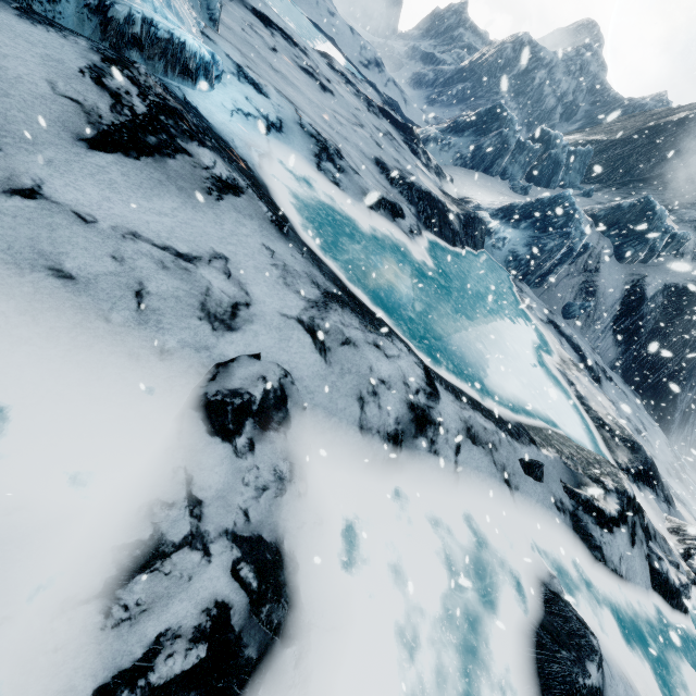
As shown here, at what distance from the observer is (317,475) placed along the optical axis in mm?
3932

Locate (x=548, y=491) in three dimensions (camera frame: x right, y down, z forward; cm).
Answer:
(409, 291, 709)

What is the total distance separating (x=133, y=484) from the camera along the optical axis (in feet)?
9.21

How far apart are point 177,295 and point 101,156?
1.90 metres

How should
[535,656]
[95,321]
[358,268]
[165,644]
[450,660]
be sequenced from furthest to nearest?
[358,268] > [535,656] > [450,660] > [95,321] > [165,644]

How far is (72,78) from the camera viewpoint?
4.08m

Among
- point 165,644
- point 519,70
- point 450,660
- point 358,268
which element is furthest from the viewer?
point 519,70

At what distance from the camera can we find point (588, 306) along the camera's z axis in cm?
2628

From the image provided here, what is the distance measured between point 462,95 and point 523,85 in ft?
36.5

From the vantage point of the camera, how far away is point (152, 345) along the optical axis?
339 centimetres

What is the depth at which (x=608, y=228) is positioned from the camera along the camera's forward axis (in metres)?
29.2

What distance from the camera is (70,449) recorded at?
269cm

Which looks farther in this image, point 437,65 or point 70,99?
point 437,65

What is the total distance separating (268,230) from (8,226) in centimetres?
310

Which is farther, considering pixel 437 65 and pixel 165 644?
pixel 437 65

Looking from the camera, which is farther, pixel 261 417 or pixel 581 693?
pixel 581 693

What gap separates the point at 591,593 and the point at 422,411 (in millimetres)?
4905

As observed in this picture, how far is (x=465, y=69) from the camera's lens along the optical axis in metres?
69.3

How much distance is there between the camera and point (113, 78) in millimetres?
4473

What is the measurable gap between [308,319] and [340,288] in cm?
161

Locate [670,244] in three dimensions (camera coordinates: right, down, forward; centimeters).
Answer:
(2770, -892, 2989)

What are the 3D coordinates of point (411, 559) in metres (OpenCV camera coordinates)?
(0.76, 2.53, 4.16)

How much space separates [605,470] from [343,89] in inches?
896
